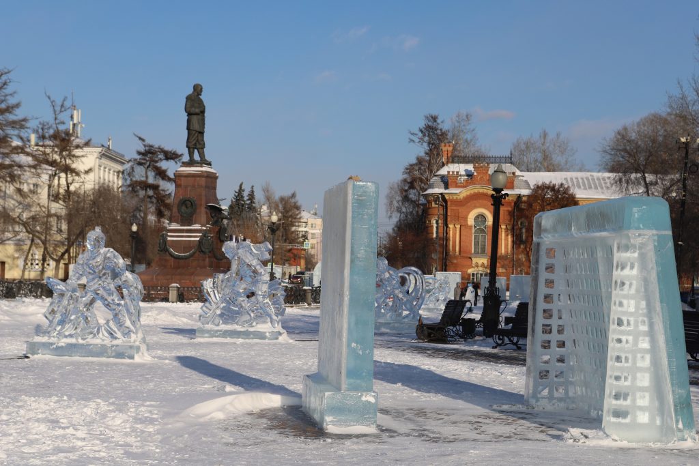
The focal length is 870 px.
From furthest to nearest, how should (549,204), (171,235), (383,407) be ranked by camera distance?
(549,204)
(171,235)
(383,407)

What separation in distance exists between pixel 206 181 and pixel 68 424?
24.7 metres

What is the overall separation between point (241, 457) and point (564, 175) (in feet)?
224

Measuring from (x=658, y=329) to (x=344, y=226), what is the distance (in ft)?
9.35

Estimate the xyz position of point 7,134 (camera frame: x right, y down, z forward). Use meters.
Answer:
(-15.97, -4.59, 40.59)

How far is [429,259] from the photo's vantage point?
62375mm

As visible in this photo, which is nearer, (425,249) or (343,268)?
(343,268)

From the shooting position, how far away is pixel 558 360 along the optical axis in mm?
10016

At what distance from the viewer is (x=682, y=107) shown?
37312 mm

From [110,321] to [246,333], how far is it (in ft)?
14.0

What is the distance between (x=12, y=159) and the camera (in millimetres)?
42562

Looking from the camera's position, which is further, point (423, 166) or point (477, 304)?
point (423, 166)

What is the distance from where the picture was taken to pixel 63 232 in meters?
58.2

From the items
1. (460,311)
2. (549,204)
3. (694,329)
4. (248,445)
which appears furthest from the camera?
(549,204)

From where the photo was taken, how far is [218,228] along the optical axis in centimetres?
3206

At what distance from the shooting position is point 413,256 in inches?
2434

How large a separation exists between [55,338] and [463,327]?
31.5 feet

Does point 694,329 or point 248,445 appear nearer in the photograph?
point 248,445

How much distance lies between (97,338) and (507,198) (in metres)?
50.7

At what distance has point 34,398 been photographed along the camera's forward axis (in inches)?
346

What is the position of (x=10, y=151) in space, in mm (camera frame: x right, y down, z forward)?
(-15790, -3816, 40531)

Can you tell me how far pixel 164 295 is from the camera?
30469mm

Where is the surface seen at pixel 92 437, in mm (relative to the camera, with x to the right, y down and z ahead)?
(-2109, 1681, 7141)
